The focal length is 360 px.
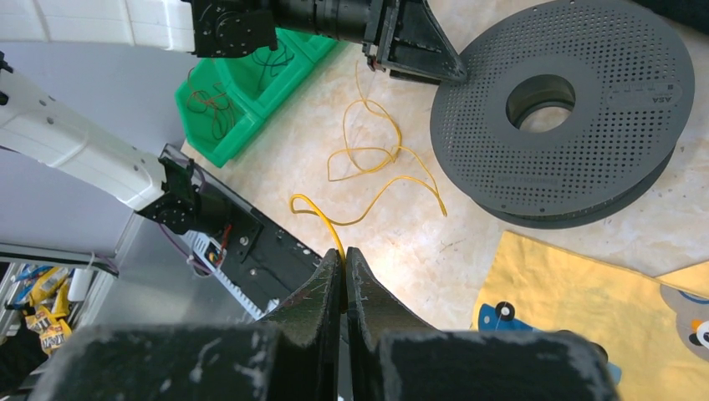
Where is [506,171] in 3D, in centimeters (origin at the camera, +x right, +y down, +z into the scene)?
(13.1, -2.7, 31.2)

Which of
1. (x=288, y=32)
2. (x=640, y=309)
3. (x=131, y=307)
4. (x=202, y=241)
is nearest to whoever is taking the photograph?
(x=640, y=309)

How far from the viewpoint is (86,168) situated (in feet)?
1.355

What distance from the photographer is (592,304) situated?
30.0cm

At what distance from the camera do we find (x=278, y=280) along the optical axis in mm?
512

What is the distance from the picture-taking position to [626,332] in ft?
0.926

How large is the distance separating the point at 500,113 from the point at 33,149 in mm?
465

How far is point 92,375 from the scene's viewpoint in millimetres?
30

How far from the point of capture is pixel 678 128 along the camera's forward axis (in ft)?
0.828

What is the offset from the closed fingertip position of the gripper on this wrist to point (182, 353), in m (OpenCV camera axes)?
(-0.011, -0.007, -0.118)

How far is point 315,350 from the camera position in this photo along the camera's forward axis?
0.043m

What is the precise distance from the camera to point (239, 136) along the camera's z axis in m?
0.597

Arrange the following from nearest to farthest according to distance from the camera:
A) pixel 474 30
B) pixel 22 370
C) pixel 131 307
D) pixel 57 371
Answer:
1. pixel 57 371
2. pixel 474 30
3. pixel 131 307
4. pixel 22 370

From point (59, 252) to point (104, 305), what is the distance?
146mm

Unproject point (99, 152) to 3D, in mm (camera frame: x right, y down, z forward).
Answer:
(-293, -58, 412)

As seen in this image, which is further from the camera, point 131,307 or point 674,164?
point 131,307

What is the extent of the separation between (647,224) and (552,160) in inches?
3.98

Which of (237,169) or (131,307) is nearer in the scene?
(237,169)

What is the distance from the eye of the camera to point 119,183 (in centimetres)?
44.6

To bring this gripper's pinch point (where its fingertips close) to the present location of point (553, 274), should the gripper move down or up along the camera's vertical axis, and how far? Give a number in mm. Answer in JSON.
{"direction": "down", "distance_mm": 45}

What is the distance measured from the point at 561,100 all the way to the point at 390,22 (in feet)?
0.610

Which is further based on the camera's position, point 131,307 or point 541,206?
point 131,307

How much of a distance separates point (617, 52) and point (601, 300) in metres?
0.202

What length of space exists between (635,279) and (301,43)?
49.4 cm

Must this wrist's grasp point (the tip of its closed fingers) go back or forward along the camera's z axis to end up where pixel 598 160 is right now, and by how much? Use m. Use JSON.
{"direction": "forward", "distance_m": 0.126}

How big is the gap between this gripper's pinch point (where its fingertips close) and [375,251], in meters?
0.297

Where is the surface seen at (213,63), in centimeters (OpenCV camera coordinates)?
(-25.2, -24.9, 64.3)
